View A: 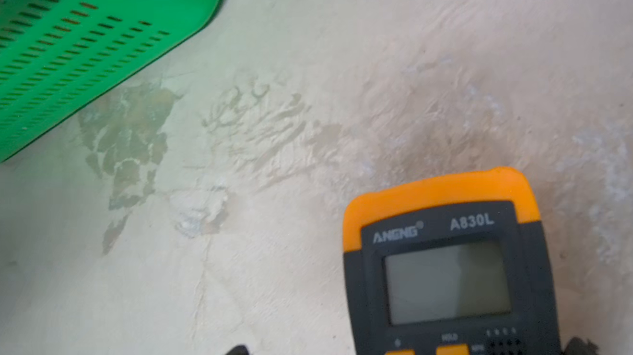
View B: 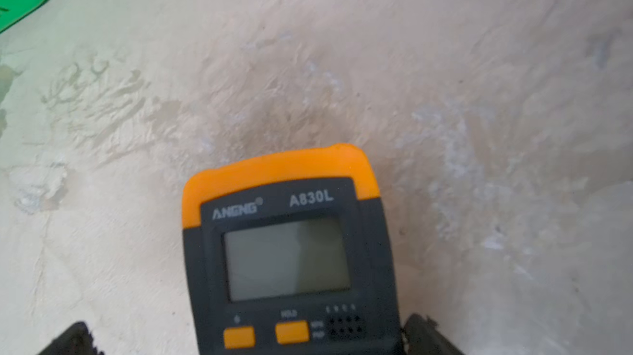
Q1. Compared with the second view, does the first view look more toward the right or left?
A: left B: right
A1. A

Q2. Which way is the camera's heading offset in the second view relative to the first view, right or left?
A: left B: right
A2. B

